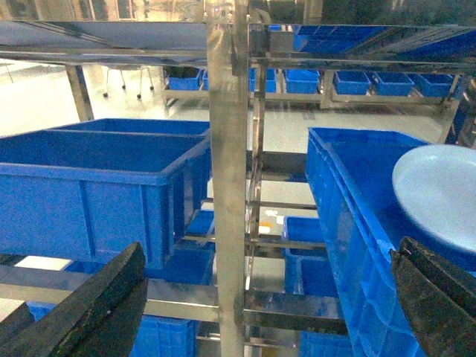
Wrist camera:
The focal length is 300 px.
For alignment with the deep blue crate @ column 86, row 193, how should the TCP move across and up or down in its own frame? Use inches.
left by 9.9 in; down by 7.0 in
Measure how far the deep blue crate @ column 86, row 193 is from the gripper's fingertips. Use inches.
17.6 in
